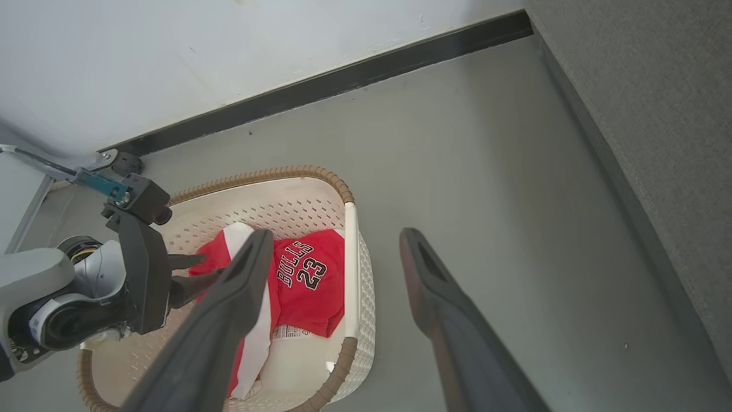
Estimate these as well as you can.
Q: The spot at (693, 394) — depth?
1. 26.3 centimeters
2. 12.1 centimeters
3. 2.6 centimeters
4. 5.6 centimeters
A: 1.
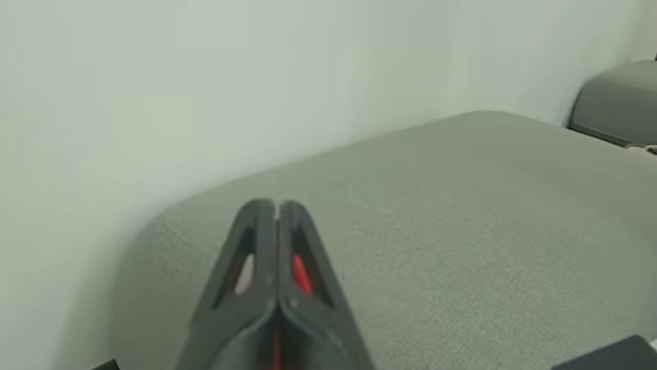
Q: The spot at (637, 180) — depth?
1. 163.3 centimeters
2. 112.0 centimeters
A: 2.
